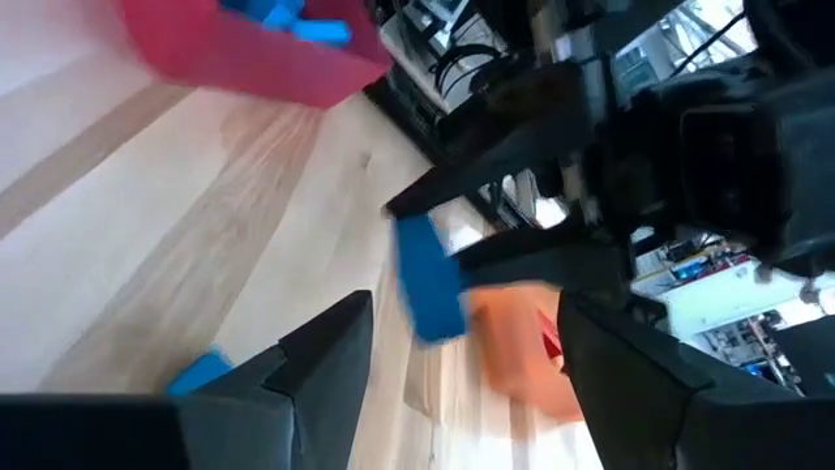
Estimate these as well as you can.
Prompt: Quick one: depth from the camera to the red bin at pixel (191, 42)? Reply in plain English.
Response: I'd say 9.3 inches.

